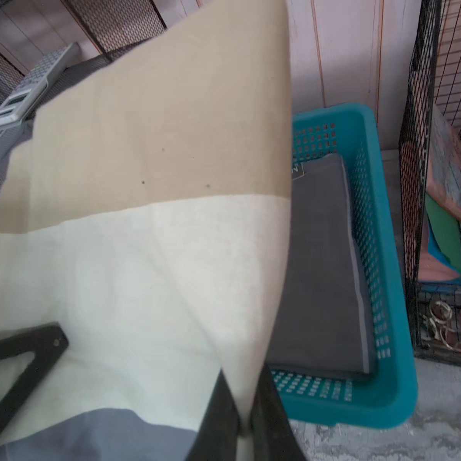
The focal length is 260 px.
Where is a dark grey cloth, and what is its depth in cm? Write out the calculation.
Position in the image: (322, 343)
Opposite edges: (319, 376), (347, 180)
Span in the image = √((347 - 319)² + (376 - 180)²) = 198 px
Physical span ≈ 22.7 cm
Distance = focal length × physical span / span in the image = 260 × 22.7 / 198 = 29.8 cm
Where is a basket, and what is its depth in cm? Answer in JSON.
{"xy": [378, 402], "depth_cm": 21.5}
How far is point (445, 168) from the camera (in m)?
0.281
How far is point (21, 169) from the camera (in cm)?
20.3
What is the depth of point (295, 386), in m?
0.254
